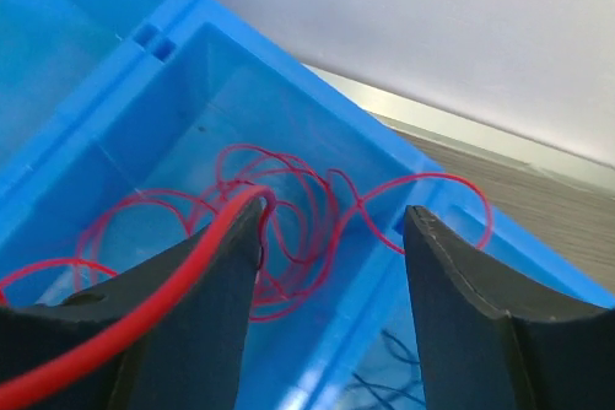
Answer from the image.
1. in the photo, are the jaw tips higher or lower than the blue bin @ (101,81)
lower
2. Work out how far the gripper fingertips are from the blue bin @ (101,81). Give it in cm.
approx 13 centimeters
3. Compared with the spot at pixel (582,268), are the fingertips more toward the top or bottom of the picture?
top
